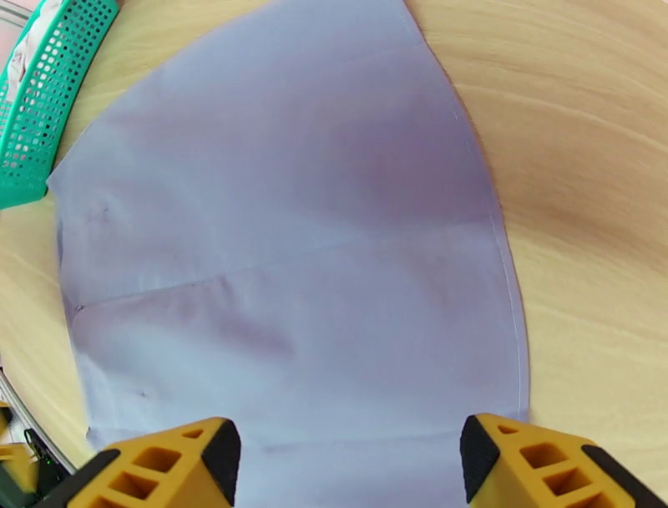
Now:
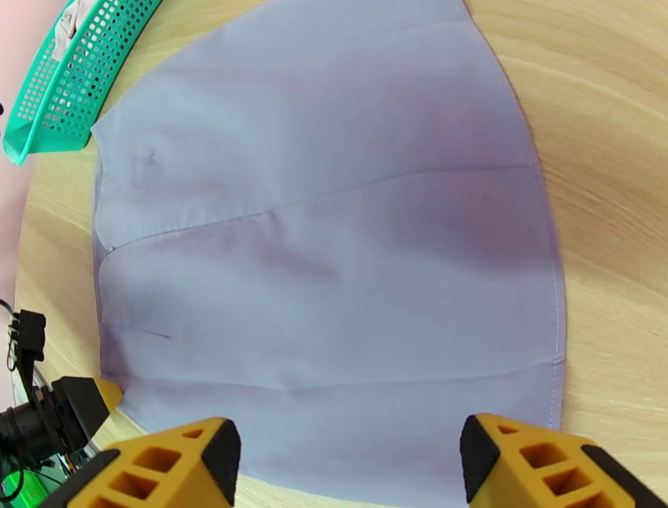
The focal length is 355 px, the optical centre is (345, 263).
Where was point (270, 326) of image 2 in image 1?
[236, 388]
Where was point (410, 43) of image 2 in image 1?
[355, 77]
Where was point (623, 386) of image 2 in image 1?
[592, 425]
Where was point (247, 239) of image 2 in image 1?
[203, 304]
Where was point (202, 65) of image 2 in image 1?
[144, 111]
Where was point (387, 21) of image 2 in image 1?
[329, 51]
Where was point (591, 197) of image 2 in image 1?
[559, 243]
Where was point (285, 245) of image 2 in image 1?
[240, 311]
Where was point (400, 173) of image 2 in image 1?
[349, 233]
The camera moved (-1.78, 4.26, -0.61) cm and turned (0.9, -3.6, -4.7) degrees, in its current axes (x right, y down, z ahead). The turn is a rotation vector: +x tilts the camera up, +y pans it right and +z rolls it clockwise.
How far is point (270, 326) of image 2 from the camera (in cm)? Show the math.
Same point in image 1: (236, 388)
Lens distortion: too large to triangulate
Depth by eye ≈ 23.6 cm
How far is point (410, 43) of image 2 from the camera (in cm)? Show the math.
Same point in image 1: (355, 77)
Lens distortion: too large to triangulate
Depth by eye ≈ 21.4 cm
